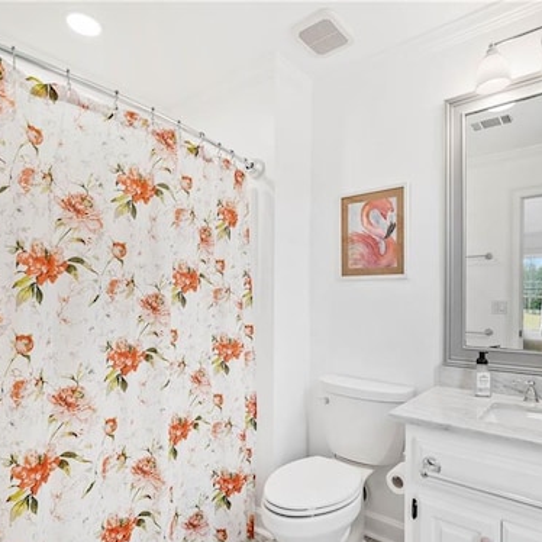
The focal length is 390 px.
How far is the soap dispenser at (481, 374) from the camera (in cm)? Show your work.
Endpoints: (483, 350), (482, 397)
True size ~ 18.3 cm
Size in pixels = sqrt((483 - 482)**2 + (397 - 350)**2) = 47 px
Distance = focal length * true size / size in pixels = 390 * 18.3 / 47 = 151.9 cm
